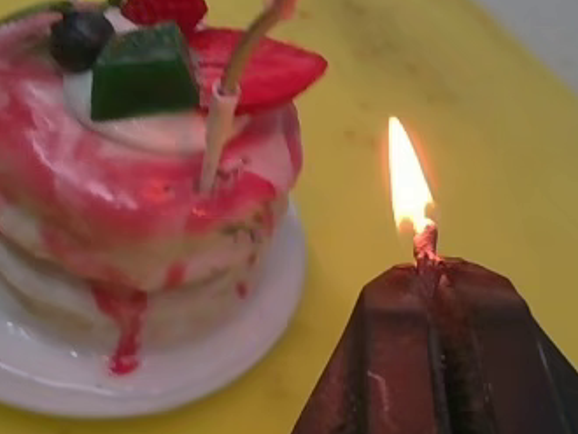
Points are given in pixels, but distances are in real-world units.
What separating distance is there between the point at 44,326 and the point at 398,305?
0.128m

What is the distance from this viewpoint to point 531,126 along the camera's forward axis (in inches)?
13.32

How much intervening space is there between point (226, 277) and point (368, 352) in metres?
0.115

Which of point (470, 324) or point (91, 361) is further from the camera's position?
point (91, 361)

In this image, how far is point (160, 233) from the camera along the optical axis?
0.157 meters

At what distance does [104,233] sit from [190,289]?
0.099ft

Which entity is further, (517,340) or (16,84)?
(16,84)

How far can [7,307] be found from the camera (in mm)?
182

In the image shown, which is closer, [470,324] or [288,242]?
[470,324]

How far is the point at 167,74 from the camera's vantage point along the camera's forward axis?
151mm

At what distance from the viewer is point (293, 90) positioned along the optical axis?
0.533 ft

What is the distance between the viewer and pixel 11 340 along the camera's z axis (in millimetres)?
181

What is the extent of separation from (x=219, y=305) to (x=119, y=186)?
2.00 inches

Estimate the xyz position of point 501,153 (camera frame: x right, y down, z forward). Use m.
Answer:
(0.102, -0.030, 0.316)

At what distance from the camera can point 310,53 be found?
0.169m

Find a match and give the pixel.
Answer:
(424, 249)

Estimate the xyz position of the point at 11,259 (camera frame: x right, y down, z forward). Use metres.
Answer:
(-0.066, 0.010, 0.173)

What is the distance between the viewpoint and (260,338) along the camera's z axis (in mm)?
201
